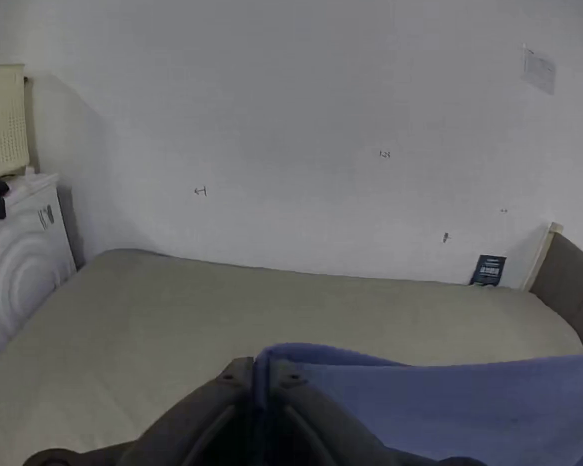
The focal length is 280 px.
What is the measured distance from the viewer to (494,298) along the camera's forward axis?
3.303 feet

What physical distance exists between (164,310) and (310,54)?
918 millimetres

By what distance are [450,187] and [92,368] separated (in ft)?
4.202

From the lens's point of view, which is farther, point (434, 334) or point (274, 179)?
point (274, 179)

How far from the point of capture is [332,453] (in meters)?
0.057

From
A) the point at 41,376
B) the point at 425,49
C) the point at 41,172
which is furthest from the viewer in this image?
the point at 41,172

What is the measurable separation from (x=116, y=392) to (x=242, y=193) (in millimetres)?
746

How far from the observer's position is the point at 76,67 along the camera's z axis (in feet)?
2.507

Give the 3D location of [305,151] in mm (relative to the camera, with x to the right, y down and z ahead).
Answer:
(50, -276, 935)

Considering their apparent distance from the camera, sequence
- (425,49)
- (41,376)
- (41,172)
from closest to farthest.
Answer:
(41,376)
(425,49)
(41,172)

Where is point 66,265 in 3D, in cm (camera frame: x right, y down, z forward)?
(-93.9, 13.1, 93.2)

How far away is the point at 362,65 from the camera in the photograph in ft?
2.660

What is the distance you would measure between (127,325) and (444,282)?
1.229m

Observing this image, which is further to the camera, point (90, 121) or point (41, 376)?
point (90, 121)

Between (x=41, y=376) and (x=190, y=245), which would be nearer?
(x=41, y=376)

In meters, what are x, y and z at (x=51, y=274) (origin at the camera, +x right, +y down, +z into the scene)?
(-0.932, 0.155, 0.832)

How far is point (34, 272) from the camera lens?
73.2 cm

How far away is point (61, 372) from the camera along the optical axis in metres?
0.481

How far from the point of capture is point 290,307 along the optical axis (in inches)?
33.98

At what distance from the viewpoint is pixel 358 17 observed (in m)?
0.740

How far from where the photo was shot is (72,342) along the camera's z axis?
56.9 centimetres

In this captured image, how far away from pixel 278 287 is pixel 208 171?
47.7cm

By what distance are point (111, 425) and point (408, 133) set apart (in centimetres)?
117.6
